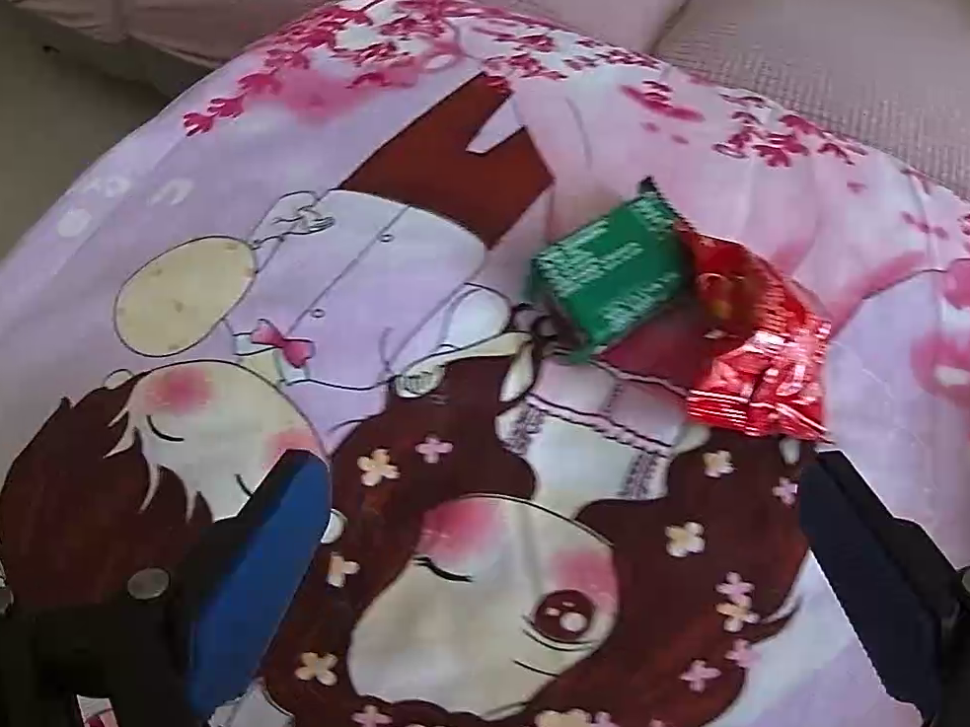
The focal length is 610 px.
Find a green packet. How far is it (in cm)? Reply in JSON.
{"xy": [620, 267], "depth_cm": 22.0}
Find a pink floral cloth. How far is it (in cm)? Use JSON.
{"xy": [564, 641], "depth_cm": 16.6}
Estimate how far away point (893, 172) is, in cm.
31.2
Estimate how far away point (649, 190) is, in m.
0.252
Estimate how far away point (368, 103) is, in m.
0.291
